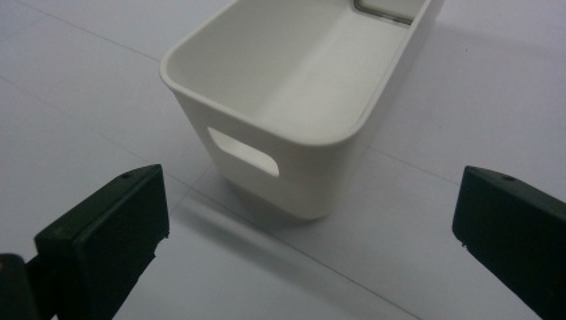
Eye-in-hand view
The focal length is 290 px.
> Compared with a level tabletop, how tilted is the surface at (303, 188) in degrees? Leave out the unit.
86
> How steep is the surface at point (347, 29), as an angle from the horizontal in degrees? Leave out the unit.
4
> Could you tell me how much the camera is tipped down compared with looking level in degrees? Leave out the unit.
57
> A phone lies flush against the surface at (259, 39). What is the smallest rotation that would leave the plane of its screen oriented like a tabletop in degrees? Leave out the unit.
88
